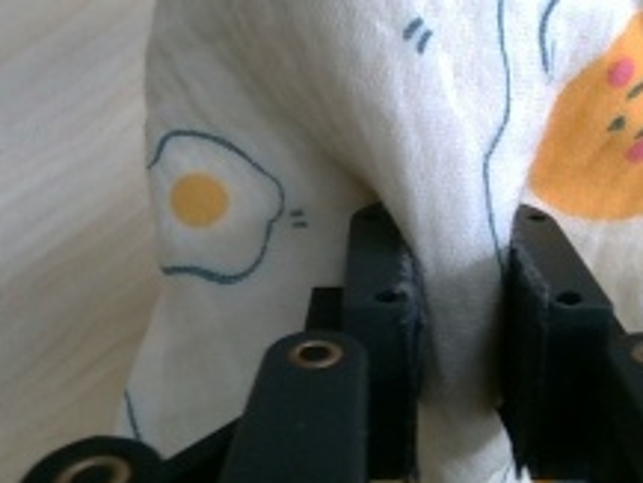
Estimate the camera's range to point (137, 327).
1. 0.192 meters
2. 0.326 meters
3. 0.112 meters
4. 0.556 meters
1
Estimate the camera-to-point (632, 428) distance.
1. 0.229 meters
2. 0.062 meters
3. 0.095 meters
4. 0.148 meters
2
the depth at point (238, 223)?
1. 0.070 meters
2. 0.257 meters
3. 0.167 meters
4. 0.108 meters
4
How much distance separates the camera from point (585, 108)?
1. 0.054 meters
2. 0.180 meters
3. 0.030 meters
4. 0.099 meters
4
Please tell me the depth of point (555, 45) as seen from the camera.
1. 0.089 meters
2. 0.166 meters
1
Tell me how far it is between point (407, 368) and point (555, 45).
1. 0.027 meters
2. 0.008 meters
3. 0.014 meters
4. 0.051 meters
4
